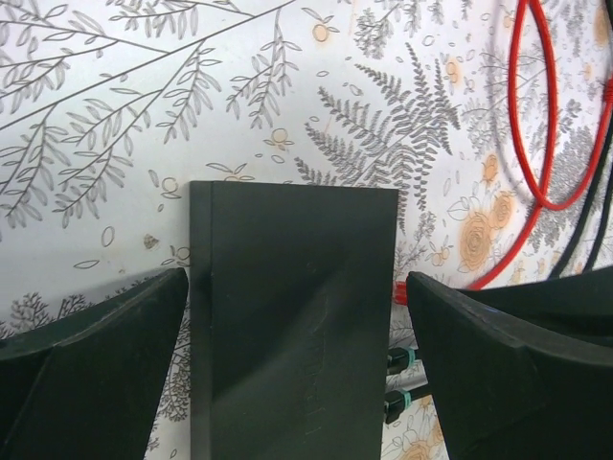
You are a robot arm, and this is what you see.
the surface at (x=257, y=59) depth estimate (mm):
165
depth reading for the surface at (x=485, y=348) (mm):
88
depth offset the surface at (x=15, y=59) relative to the surface at (x=526, y=375) (mm):
46
foreground pick, the surface at (x=402, y=180) vs the surface at (x=454, y=386):
surface at (x=454, y=386)
distance camera to the surface at (x=113, y=35) (mm):
133
est. distance the surface at (x=454, y=386) to the surface at (x=113, y=35) (mm):
160
